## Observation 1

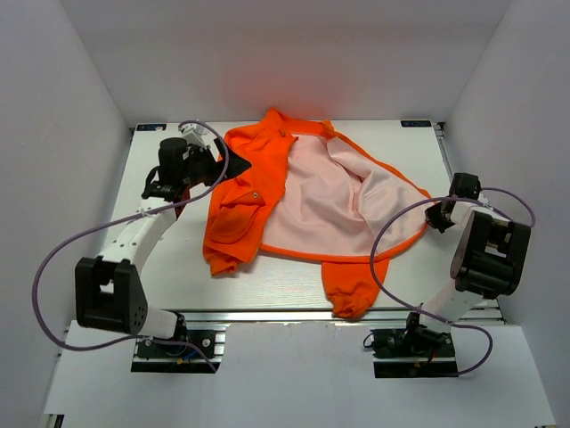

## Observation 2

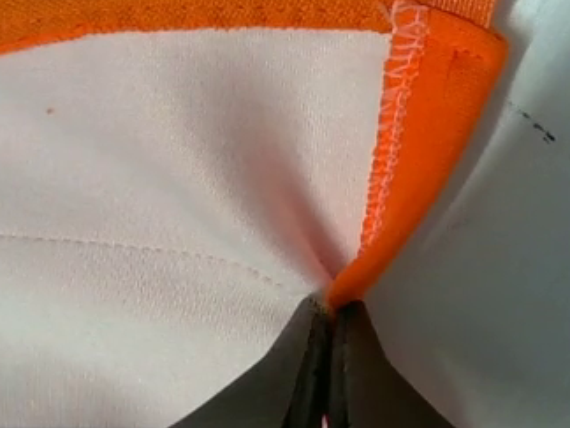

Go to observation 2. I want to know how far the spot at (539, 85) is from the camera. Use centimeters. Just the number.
12.1

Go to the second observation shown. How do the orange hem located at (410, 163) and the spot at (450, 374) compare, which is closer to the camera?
orange hem located at (410, 163)

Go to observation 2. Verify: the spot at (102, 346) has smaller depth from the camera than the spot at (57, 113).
No.

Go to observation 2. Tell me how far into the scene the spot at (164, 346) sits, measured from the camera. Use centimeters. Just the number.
17.8

